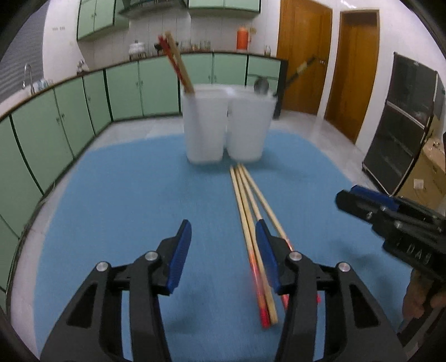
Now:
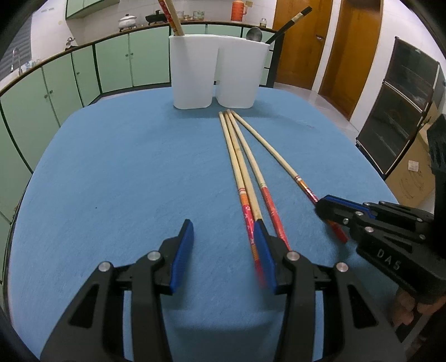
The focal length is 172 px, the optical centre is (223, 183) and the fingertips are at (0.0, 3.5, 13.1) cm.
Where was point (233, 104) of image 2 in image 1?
[243, 156]
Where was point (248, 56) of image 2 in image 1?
[256, 113]
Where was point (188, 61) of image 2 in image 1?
[200, 118]
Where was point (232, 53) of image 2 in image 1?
[240, 110]
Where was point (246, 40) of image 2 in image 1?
[253, 97]
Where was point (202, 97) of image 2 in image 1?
[213, 152]
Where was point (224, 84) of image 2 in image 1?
[234, 137]
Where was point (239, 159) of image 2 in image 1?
[249, 222]
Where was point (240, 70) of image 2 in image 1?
[248, 125]
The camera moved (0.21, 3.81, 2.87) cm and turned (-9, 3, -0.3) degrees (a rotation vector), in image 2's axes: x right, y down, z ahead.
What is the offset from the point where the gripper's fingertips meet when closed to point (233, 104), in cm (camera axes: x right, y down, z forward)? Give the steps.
In image 1: (243, 156)
Lens distortion: too large to triangulate
Depth ≈ 26.9 cm
Right of the camera ≈ 1.7 cm
Down from the camera ≈ -13.3 cm
From the fingertips = (right, down, depth) - fingertips = (1.7, -13.3, 26.9) - (0.0, 3.5, 13.1) = (1.7, -16.8, 13.8) cm
Between the fingers? no
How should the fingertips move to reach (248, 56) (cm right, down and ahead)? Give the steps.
In image 1: (256, 113)
Lens distortion: too large to triangulate
Depth ≈ 19.8 cm
Right of the camera ≈ 3.7 cm
Down from the camera ≈ -18.5 cm
From the fingertips = (right, down, depth) - fingertips = (3.7, -18.5, 19.8) - (0.0, 3.5, 13.1) = (3.7, -22.0, 6.7) cm
Between the fingers? no
